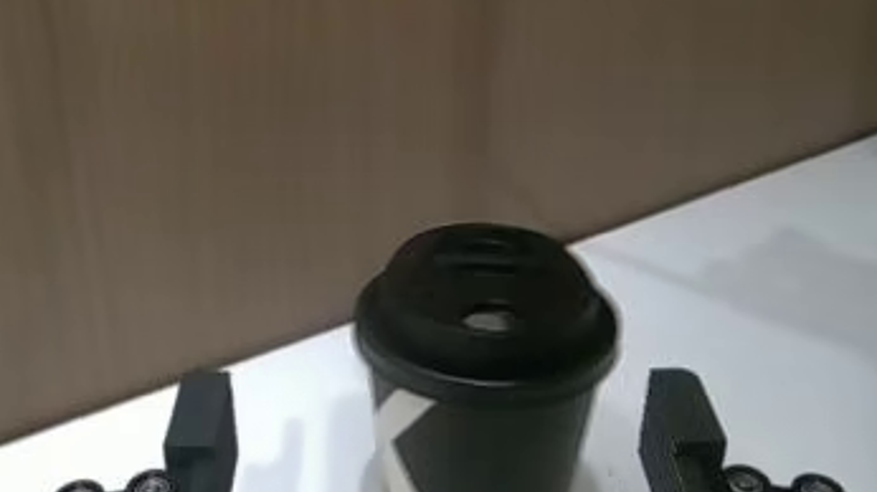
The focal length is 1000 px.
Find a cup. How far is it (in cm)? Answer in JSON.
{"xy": [482, 434], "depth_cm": 30.5}
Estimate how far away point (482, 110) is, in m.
0.519
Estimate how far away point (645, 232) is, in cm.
62.1
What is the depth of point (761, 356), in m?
0.492
